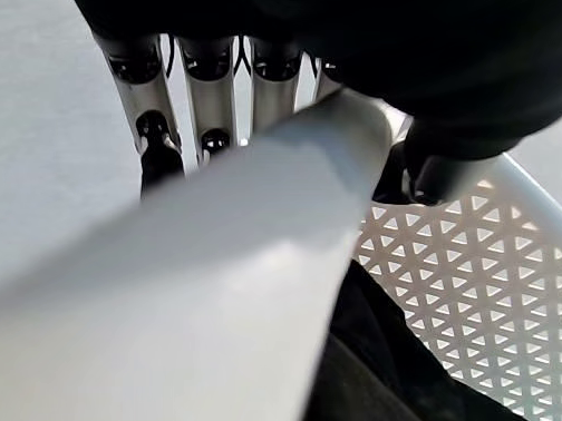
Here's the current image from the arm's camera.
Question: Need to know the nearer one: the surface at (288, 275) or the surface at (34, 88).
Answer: surface at (288, 275)

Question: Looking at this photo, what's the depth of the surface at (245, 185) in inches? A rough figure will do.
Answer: 3

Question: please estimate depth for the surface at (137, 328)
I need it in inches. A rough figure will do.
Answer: 2

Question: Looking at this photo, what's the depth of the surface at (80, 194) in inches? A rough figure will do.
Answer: 18

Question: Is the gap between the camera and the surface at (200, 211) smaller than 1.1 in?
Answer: no

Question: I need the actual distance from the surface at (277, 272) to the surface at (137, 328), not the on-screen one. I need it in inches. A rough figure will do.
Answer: 1

